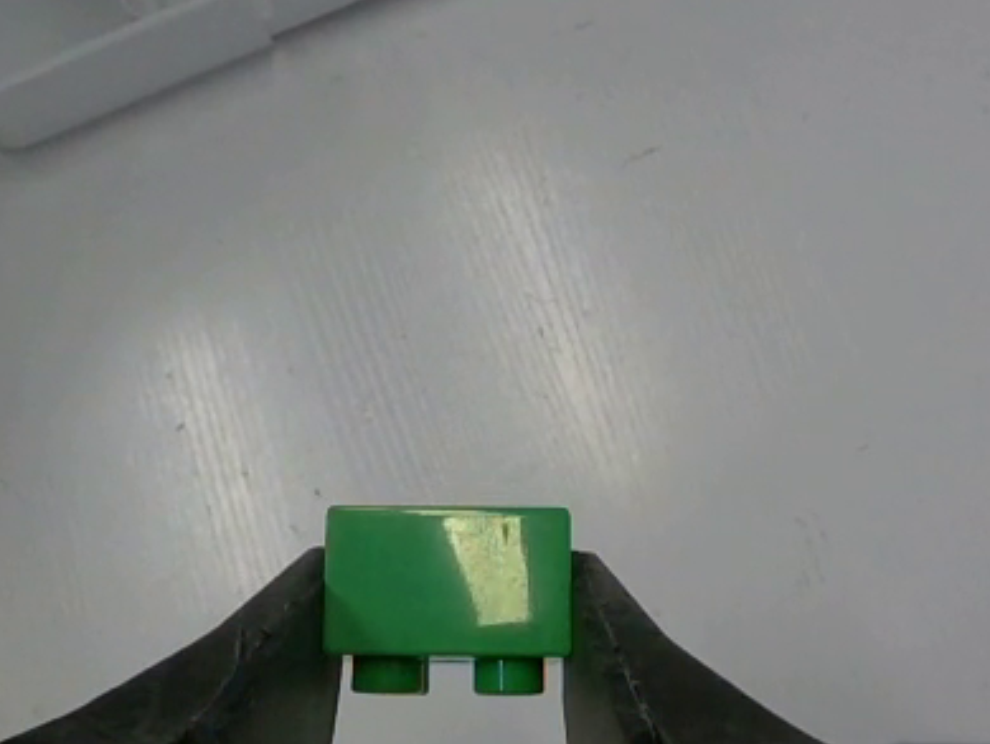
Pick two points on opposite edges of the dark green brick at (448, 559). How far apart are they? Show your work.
Real span ≈ 2.0 cm
Edges: (448, 506), (448, 658)
Apparent span = 658 - 506 = 152 px
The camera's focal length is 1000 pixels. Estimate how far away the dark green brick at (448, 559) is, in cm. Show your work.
Depth = focal length * real span / apparent span = 1000 * 2.0 / 152 = 13.2 cm
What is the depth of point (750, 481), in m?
0.387
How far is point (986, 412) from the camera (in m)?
0.384
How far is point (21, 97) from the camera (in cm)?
39.8
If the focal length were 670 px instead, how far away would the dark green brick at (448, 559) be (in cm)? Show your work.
Depth = focal length * real span / apparent span = 670 * 2.0 / 152 = 8.8 cm
